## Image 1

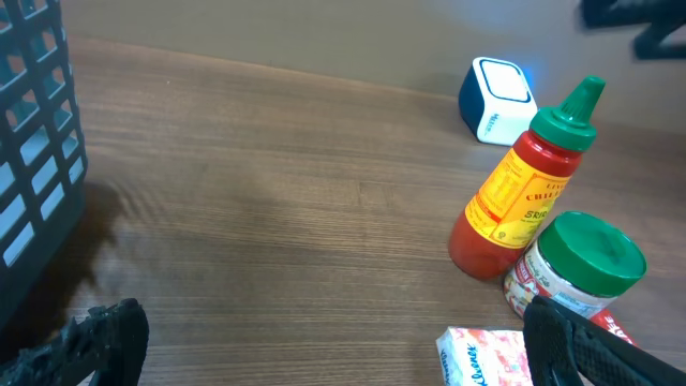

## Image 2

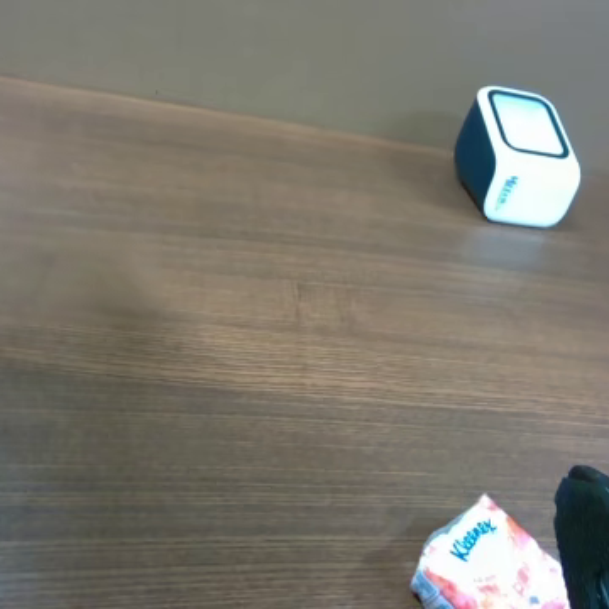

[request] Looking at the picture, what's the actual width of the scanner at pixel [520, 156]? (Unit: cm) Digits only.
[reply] 11.6
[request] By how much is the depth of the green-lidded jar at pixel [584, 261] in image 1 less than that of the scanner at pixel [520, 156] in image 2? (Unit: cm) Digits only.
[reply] 25.3
